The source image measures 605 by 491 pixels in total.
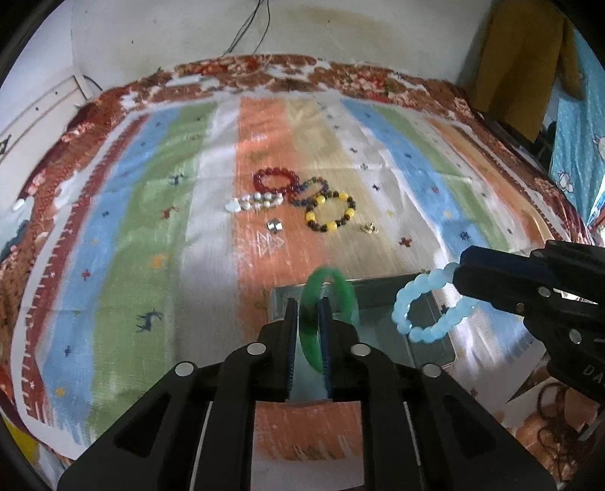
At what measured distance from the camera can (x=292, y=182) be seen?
0.359 meters

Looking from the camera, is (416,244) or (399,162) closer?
(416,244)

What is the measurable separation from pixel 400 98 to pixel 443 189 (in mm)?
632

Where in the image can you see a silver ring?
(273, 225)

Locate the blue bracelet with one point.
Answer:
(423, 309)

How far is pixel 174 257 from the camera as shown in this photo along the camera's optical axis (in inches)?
9.87

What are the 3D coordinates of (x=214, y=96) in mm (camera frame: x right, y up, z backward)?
(-294, 490, -581)

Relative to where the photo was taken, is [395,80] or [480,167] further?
[395,80]

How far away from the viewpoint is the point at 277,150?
411 mm

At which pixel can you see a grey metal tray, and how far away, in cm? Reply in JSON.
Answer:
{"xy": [382, 281], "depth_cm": 19.9}

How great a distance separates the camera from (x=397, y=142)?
50.0 centimetres

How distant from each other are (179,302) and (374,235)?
26.1 centimetres

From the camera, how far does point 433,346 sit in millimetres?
167

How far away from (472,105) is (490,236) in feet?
3.238

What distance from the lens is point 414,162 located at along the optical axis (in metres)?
0.452

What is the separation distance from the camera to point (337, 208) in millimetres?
337

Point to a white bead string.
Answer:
(253, 201)

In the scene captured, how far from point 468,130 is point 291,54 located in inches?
33.47

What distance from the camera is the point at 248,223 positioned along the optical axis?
0.982 ft

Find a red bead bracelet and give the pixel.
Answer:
(275, 179)

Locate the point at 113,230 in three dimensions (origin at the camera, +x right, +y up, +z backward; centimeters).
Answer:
(-29.3, 2.8, -26.1)

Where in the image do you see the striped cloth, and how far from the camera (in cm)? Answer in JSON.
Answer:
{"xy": [151, 211], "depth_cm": 29.0}

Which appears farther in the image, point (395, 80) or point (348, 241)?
point (395, 80)
